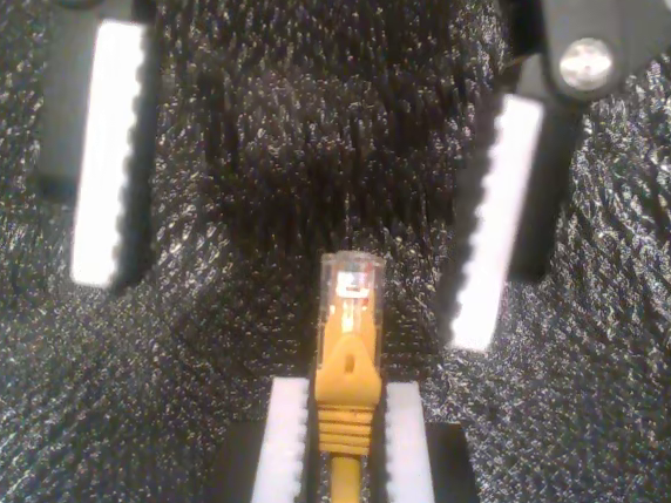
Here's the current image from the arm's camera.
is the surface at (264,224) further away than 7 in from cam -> yes
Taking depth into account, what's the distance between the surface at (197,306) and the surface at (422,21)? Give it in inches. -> 7.4 in
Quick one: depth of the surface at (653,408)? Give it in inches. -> 14.0 in
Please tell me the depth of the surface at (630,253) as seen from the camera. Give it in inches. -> 14.3 in
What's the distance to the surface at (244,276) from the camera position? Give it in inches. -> 14.3 in
